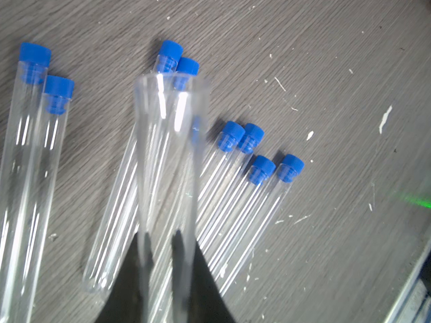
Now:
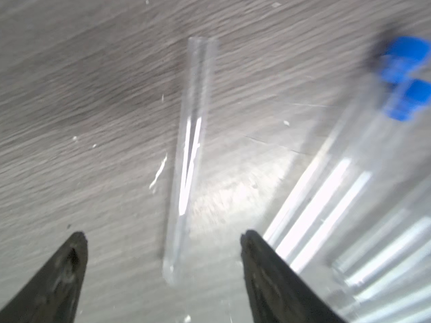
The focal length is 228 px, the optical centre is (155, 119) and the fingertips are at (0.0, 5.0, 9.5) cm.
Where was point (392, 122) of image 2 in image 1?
[48, 116]
